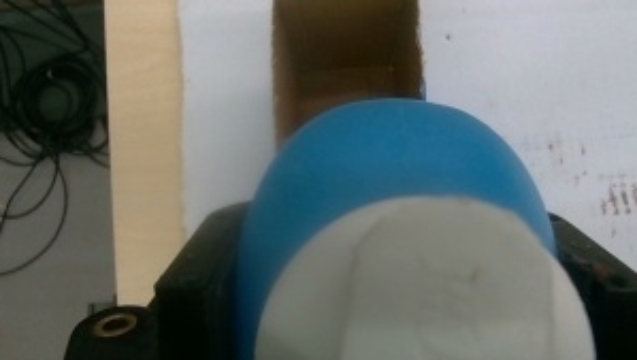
which one is more distant point <380, 11> or point <75, 148>
Answer: Point <75, 148>, I'd say.
Point <35, 28> and point <88, 295>: distance? In millimeters, please. A rough figure will do.
Answer: Somewhere around 626 millimeters.
Tell me the distance from the camera to point <47, 35>. In millimeters, please. A rough figure will do.
Answer: Close to 1092 millimeters.
distance from camera to point <88, 295>? In millimeters, please. A rough figure will do.
Answer: Looks like 1064 millimeters.
